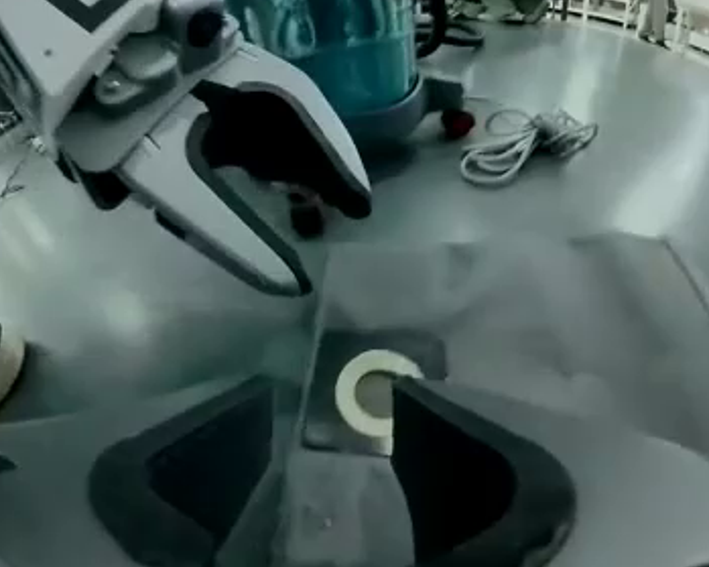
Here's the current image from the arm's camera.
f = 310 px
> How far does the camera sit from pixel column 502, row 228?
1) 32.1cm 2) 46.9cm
1
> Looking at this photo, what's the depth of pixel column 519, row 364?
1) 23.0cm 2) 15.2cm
1
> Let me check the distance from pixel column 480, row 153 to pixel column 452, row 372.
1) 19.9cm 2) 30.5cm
2
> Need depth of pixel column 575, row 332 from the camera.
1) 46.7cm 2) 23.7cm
2
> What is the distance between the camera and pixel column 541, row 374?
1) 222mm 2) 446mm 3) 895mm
1
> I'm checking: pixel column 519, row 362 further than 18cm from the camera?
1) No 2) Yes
2
